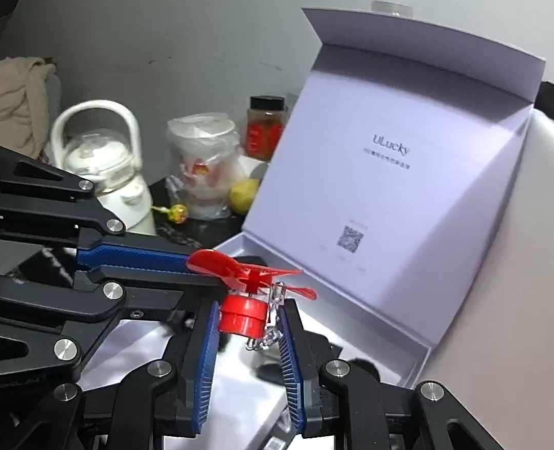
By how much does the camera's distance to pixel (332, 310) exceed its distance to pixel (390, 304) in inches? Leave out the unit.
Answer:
1.6
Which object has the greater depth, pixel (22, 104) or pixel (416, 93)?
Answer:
pixel (22, 104)
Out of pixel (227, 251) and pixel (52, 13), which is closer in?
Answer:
pixel (227, 251)
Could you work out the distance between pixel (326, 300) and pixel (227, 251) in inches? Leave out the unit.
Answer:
4.4
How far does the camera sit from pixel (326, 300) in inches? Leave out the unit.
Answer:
11.2
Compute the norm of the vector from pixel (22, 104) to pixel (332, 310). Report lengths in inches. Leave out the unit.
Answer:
37.3
